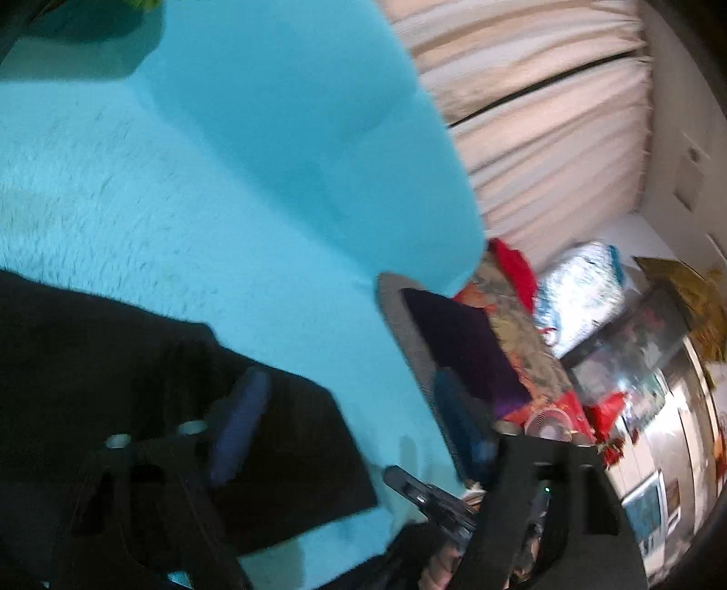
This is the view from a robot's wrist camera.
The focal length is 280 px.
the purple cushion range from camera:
72.7 cm.
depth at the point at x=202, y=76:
31.2 cm.
